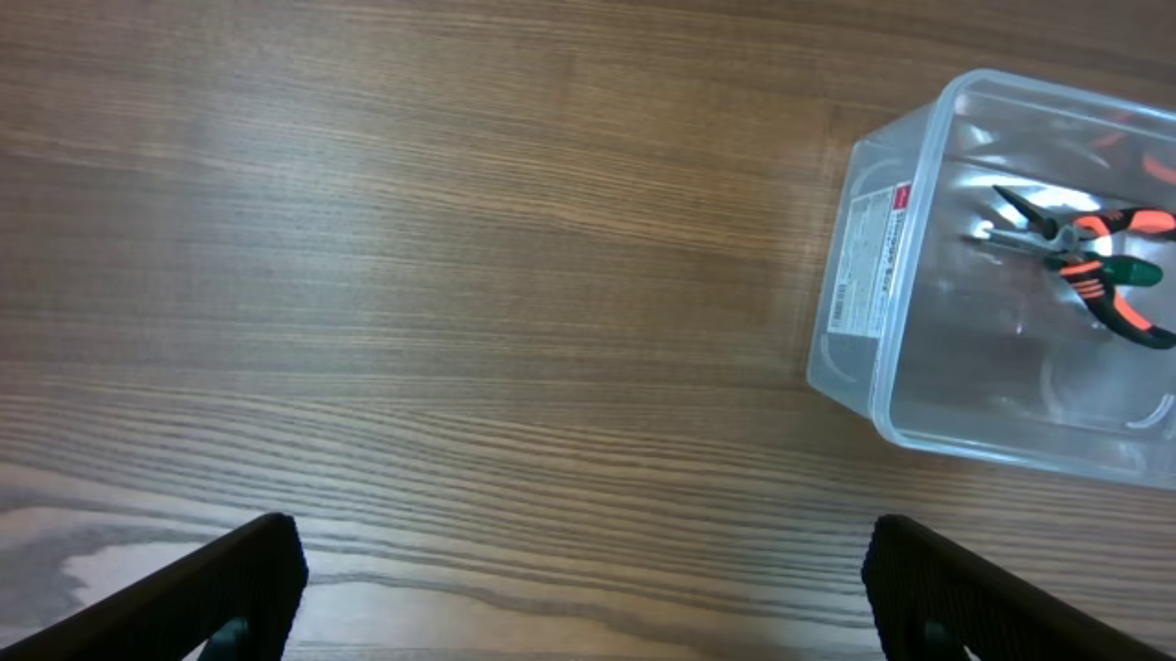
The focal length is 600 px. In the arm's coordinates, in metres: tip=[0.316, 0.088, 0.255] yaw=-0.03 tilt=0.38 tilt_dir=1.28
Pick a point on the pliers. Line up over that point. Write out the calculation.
Pliers: pixel (1055, 232)
Where the gripper would land: (541, 348)
Gap right in the image ≈ 0.340 m
Gap up in the image ≈ 0.078 m
Image right, in the arm's axes = (cos(yaw), sin(yaw)) = (cos(-0.03), sin(-0.03)) = (1.000, -0.030)
Image up, in the arm's axes = (-sin(yaw), cos(yaw)) = (0.030, 1.000)
Move = gap right * image right + gap up * image up = 0.340 * (1.000, -0.030) + 0.078 * (0.030, 1.000) = (0.342, 0.068) m
Goal = tip + move = (0.316, 0.088) + (0.342, 0.068) = (0.658, 0.156) m
Length of the move = sqrt(0.342^2 + 0.068^2) = 0.349 m
Already lined up (within 0.02 m)? 0.349 >= 0.02, so no
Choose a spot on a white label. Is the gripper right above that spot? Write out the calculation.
White label: pixel (875, 217)
Where the gripper would land: (541, 348)
Gap right in the image ≈ 0.183 m
Gap up in the image ≈ 0.080 m
Image right, in the arm's axes = (cos(yaw), sin(yaw)) = (cos(-0.03), sin(-0.03)) = (1.000, -0.030)
Image up, in the arm's axes = (-sin(yaw), cos(yaw)) = (0.030, 1.000)
Move = gap right * image right + gap up * image up = 0.183 * (1.000, -0.030) + 0.080 * (0.030, 1.000) = (0.185, 0.075) m
Goal = tip + move = (0.316, 0.088) + (0.185, 0.075) = (0.501, 0.163) m
Length of the move = sqrt(0.185^2 + 0.075^2) = 0.200 m
Lined up (within 0.02 m)? 0.200 >= 0.02, so no
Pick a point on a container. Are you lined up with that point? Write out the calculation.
Container: pixel (965, 351)
Where the gripper would land: (541, 348)
Gap right in the image ≈ 0.284 m
Gap up in the image ≈ -0.001 m
Image right, in the arm's axes = (cos(yaw), sin(yaw)) = (cos(-0.03), sin(-0.03)) = (1.000, -0.030)
Image up, in the arm's axes = (-sin(yaw), cos(yaw)) = (0.030, 1.000)
Move = gap right * image right + gap up * image up = 0.284 * (1.000, -0.030) + (-0.001) * (0.030, 1.000) = (0.284, -0.010) m
Goal = tip + move = (0.316, 0.088) + (0.284, -0.010) = (0.600, 0.078) m
Length of the move = sqrt(0.284^2 + (-0.010)^2) = 0.284 m
Lined up (within 0.02 m)? 0.284 >= 0.02, so no
